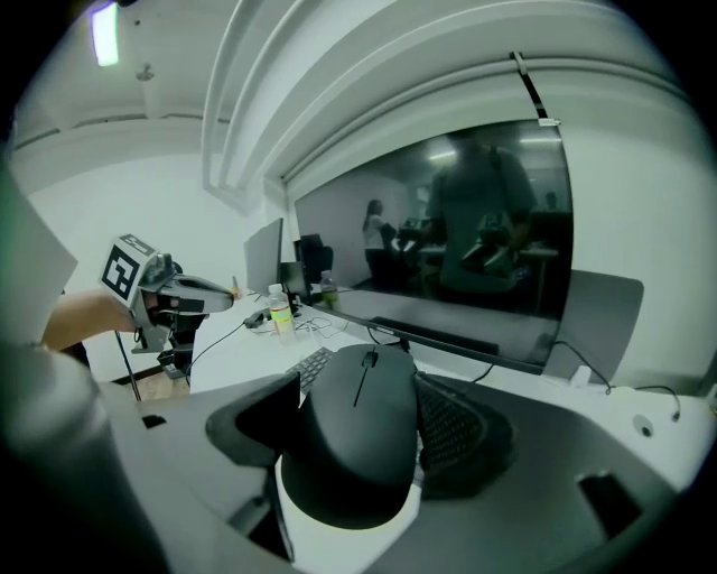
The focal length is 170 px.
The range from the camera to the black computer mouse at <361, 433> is 5.9 centimetres.
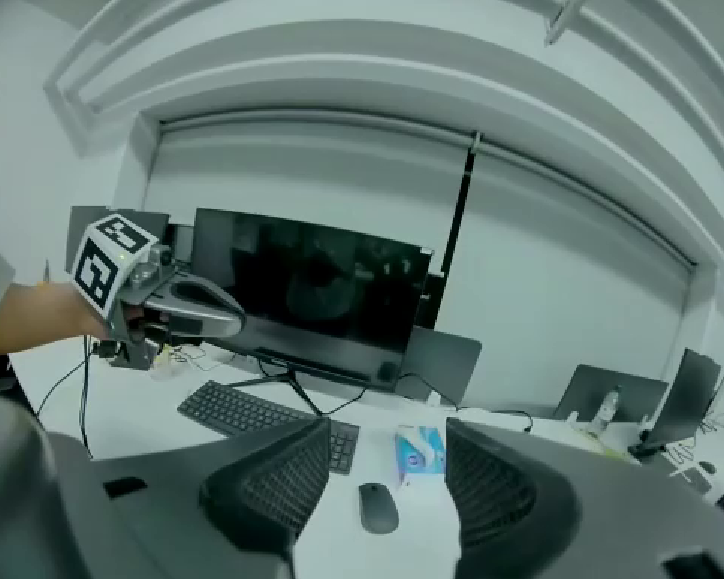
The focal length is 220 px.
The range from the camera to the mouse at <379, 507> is 27.6 centimetres.
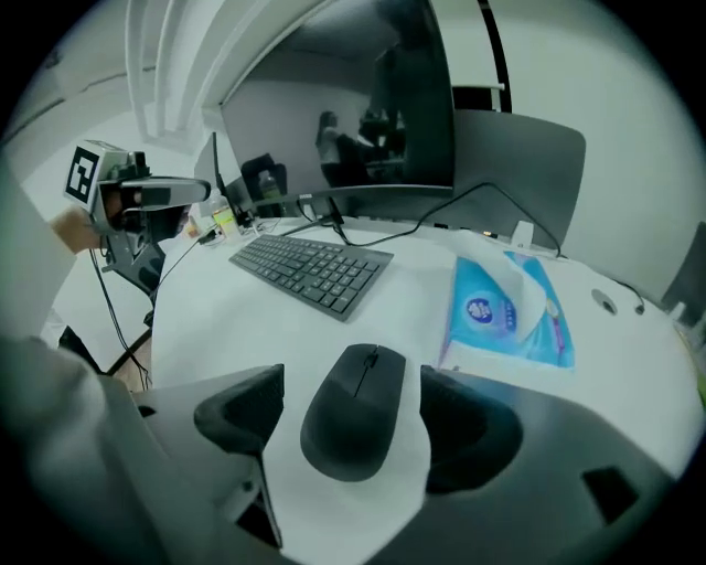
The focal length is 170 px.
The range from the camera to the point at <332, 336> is 17.7 centimetres.
